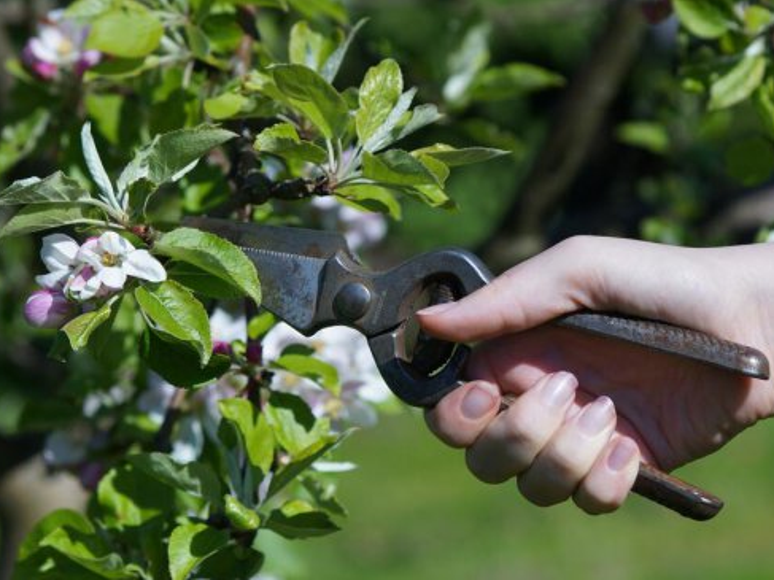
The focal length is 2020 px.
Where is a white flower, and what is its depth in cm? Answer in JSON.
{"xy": [115, 264], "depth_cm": 64.9}
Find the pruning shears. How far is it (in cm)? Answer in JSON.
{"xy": [426, 361], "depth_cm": 72.7}
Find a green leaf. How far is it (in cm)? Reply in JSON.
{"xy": [172, 154], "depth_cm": 64.8}
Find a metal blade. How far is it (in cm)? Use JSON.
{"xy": [275, 237], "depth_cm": 71.6}
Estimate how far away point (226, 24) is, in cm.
76.3
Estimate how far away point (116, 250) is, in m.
0.644
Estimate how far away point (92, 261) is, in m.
0.646
